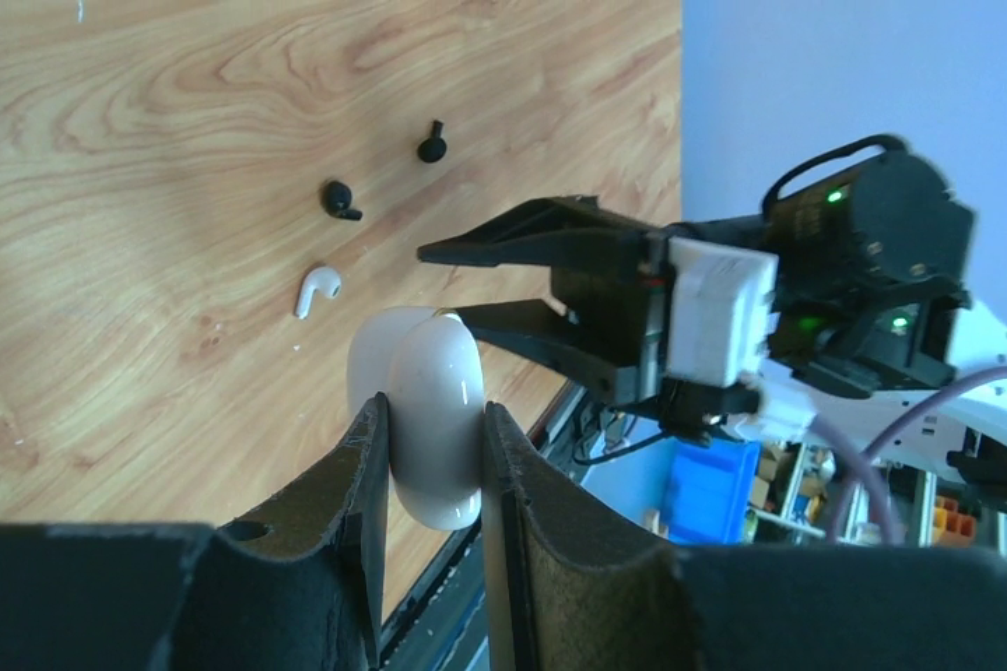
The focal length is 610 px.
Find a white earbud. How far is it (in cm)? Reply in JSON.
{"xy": [323, 280], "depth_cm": 32.9}
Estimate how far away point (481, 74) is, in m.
0.42
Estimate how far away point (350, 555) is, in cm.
7.0
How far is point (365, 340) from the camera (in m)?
0.17
